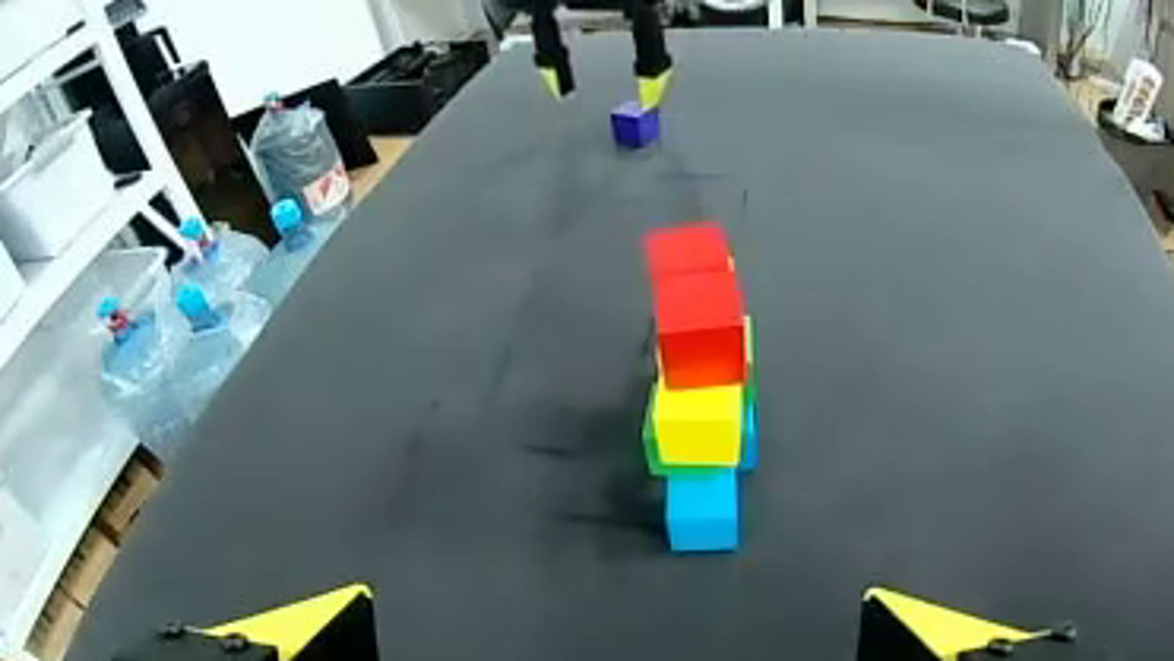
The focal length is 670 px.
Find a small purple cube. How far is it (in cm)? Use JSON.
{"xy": [634, 128], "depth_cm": 54.7}
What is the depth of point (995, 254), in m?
0.401
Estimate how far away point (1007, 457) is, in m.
0.295
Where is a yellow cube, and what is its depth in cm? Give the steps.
Location: (697, 422)
Edge pixels: (650, 425), (742, 425)
Apparent span = 742 - 650 = 92 px
Actual span ≈ 3.4 cm
Depth = focal length · actual span / apparent span = 670 · 3.4 / 92 = 24.8 cm
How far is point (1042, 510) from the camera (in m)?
0.270
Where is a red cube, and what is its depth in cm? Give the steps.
Location: (697, 308)
Edge pixels: (696, 274), (704, 388)
Apparent span = √((704 - 696)² + (388 - 274)²) = 114 px
Actual span ≈ 4.2 cm
Depth = focal length · actual span / apparent span = 670 · 4.2 / 114 = 24.7 cm
